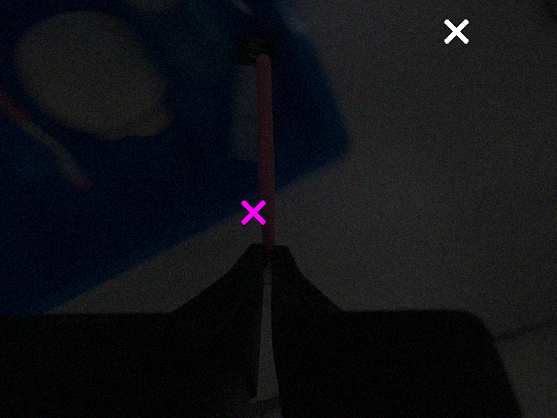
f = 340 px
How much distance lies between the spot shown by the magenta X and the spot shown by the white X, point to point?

Best guess: 23cm.

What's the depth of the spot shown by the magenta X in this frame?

Roughly 32cm.

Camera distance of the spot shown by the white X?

It's 28cm away.

